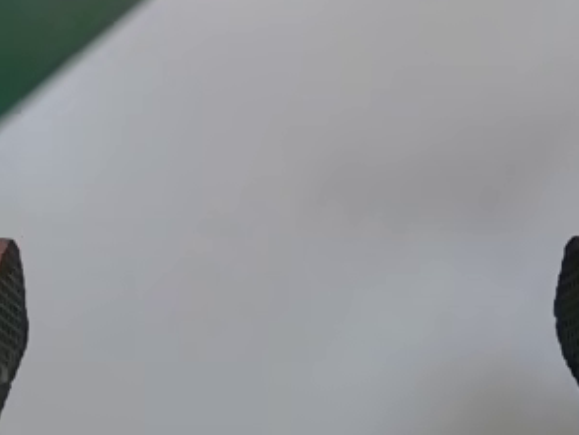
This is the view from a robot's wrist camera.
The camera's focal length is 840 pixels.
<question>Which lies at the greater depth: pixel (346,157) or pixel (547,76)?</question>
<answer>Of pixel (346,157) and pixel (547,76), the one farther from the camera is pixel (547,76).</answer>
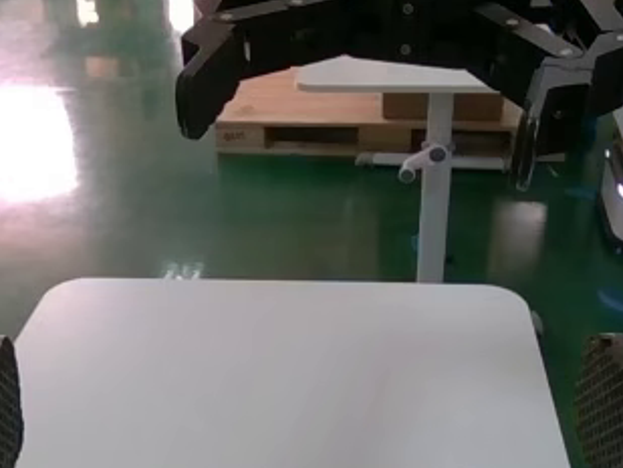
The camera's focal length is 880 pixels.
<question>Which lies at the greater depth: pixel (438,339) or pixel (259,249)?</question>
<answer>Of pixel (438,339) and pixel (259,249), the one farther from the camera is pixel (259,249).</answer>
